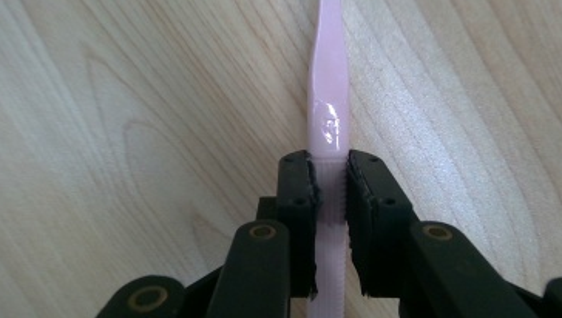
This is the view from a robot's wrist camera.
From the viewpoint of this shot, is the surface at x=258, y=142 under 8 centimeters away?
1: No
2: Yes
1
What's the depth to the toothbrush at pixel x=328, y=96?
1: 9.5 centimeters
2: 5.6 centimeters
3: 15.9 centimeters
1
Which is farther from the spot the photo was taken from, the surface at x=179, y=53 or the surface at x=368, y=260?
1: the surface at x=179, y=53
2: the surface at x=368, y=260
1
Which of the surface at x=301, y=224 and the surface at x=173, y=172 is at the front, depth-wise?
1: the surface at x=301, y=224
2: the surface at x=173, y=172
1
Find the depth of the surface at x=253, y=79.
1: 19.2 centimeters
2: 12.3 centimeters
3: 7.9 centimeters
2
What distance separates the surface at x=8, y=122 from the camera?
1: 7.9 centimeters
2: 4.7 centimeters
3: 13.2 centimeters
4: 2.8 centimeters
3
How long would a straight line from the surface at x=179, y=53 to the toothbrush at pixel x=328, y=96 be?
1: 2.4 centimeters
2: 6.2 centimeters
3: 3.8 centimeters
2
